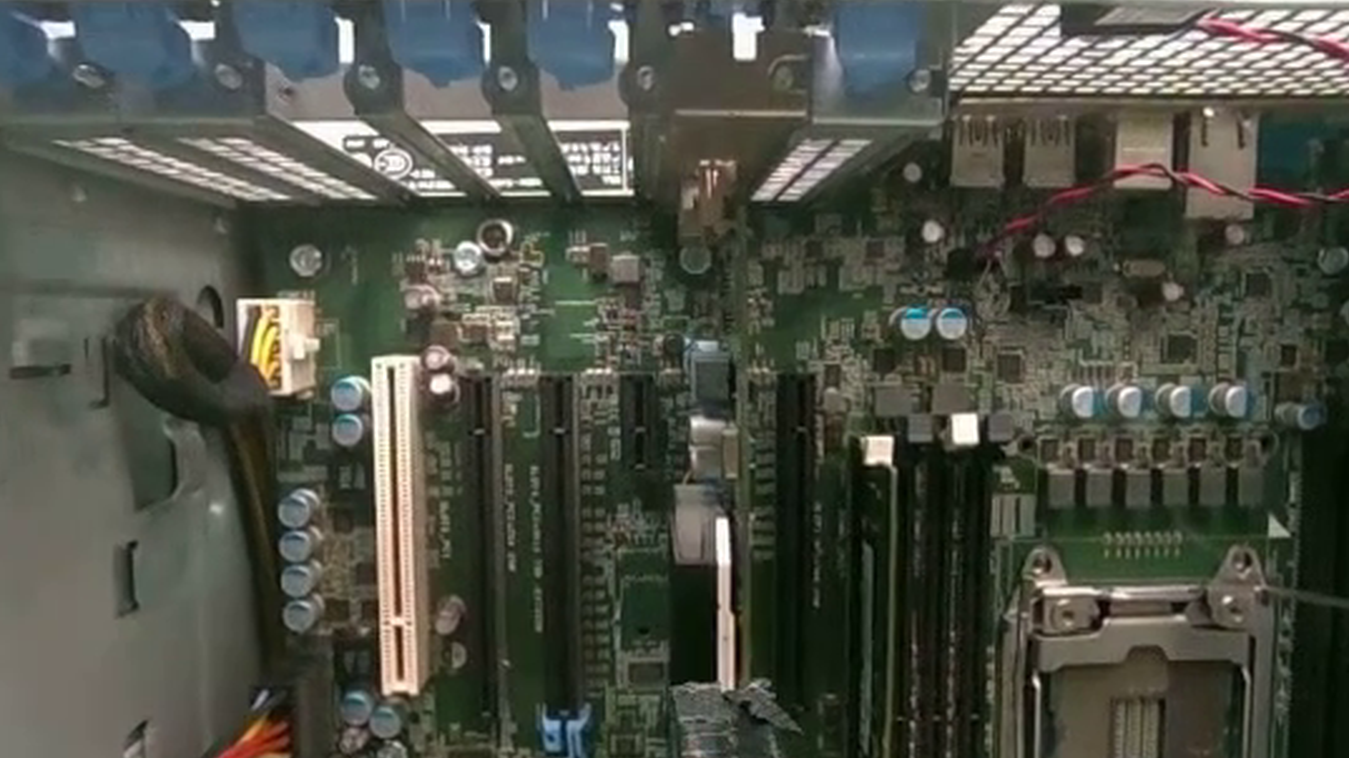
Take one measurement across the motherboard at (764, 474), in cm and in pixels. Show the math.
Actual span ≈ 27.4 cm
Edge pixels: (280, 437), (1300, 515)
Span in the image = √((1300 − 280)² + (515 − 437)²) = 1023 px
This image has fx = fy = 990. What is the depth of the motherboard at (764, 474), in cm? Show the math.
Distance from the camera = focal length × actual span / span in the image = 990 × 27.4 / 1023 = 26.5 cm
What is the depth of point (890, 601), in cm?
23.9
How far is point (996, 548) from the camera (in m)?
0.265
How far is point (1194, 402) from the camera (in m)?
0.262
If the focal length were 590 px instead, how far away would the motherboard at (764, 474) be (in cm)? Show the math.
Distance from the camera = focal length × actual span / span in the image = 590 × 27.4 / 1023 = 15.8 cm
